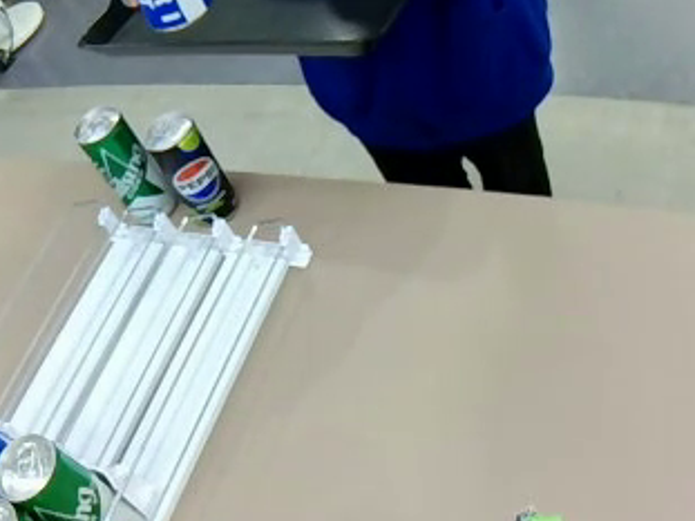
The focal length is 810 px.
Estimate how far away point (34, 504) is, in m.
0.517
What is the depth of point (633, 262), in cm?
62.0
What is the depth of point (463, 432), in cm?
58.7
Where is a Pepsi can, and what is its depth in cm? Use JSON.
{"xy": [175, 139], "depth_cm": 72.6}
